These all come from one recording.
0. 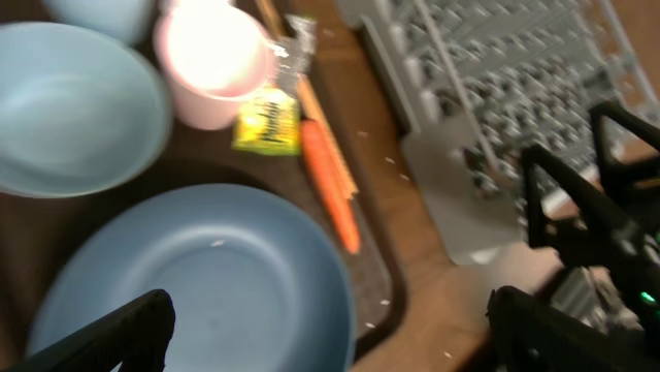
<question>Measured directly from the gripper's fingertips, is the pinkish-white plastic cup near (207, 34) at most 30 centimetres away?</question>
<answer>Yes</answer>
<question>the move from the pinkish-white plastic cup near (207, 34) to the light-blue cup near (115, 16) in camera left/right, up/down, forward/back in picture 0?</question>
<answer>Left: 6.3 centimetres, up: 1.0 centimetres and back: 0.7 centimetres</answer>
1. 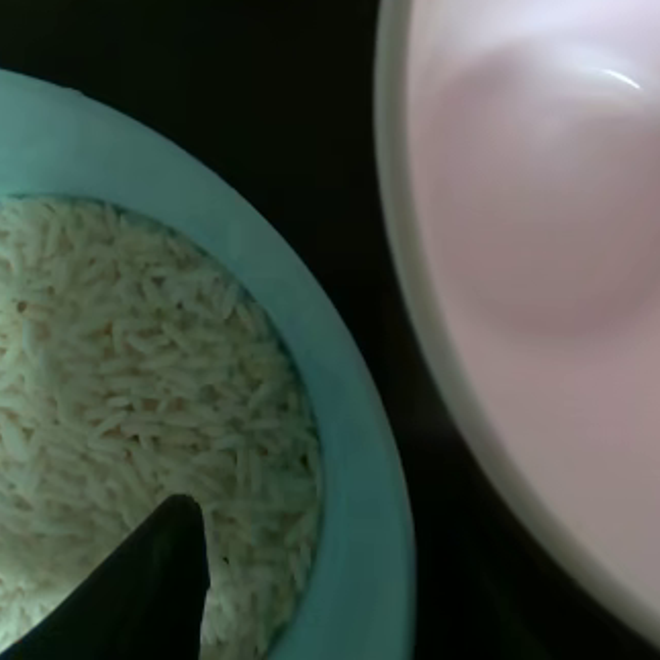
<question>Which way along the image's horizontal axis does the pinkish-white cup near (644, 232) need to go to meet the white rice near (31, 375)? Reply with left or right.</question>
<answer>Left</answer>
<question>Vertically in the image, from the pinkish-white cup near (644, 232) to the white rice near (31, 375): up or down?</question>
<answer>Down</answer>
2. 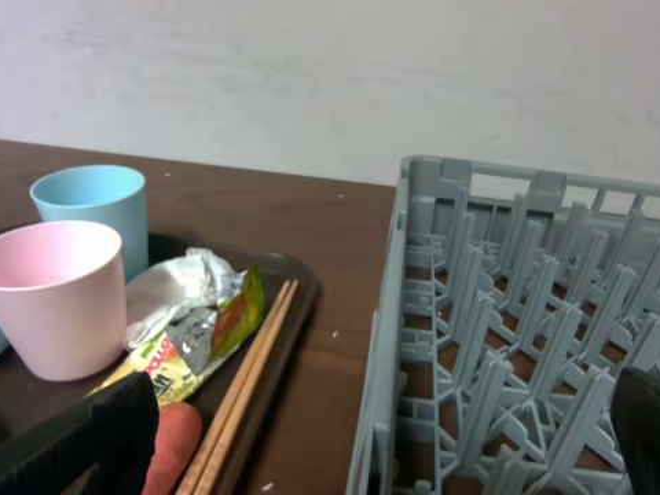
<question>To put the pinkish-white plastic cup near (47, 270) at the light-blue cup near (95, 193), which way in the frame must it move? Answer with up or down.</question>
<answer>Up</answer>
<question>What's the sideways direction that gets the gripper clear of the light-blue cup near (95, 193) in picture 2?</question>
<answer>Right</answer>
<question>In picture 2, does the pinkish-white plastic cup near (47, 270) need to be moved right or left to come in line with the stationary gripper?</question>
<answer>Right</answer>
